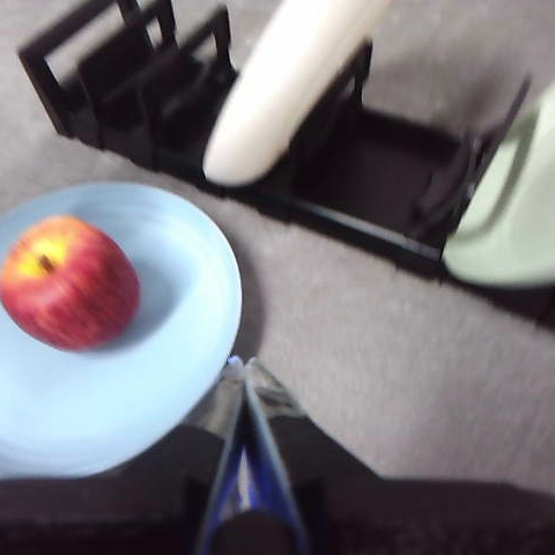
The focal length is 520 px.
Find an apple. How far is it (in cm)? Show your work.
Location: (67, 282)
Endpoints: (15, 242), (122, 328)
Apparent span = sqrt((122 - 15)^2 + (328 - 242)^2) = 137 px
Real span: about 7.6 cm
Depth = focal length * real span / apparent span = 520 * 7.6 / 137 = 28.8 cm
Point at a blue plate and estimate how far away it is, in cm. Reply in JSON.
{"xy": [8, 405], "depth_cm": 29.9}
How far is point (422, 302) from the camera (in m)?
0.312
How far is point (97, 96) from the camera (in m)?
0.388
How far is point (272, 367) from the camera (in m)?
0.299
